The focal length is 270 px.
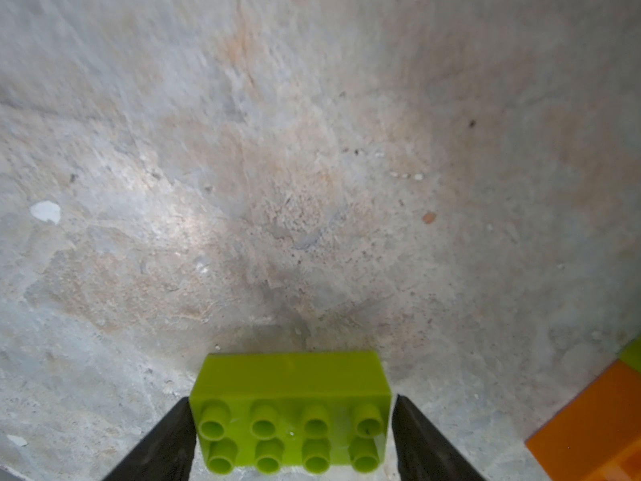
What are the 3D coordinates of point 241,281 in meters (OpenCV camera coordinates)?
(-0.028, 0.013, 0.090)

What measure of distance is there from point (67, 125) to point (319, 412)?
0.11 meters

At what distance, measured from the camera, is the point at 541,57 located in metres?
0.08

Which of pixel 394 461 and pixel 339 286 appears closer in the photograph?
pixel 339 286

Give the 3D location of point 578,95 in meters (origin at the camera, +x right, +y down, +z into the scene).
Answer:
(0.068, -0.036, 0.082)

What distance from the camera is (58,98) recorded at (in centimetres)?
6.9

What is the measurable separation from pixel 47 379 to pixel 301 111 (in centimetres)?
13.7

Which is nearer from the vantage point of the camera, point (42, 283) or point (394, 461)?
point (42, 283)

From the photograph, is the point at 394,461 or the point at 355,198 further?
the point at 394,461

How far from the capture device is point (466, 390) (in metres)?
0.11

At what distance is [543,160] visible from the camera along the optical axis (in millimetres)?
86

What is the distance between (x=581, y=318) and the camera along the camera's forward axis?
4.10 inches

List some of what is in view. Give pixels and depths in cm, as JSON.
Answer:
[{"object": "lime lego brick", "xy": [292, 399], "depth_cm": 8.0}]

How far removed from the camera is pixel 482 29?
0.08 meters

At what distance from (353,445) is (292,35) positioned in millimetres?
113

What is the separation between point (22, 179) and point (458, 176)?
0.13m

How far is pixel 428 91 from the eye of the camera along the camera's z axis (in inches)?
3.09

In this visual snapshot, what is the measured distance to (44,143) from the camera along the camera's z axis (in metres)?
0.07
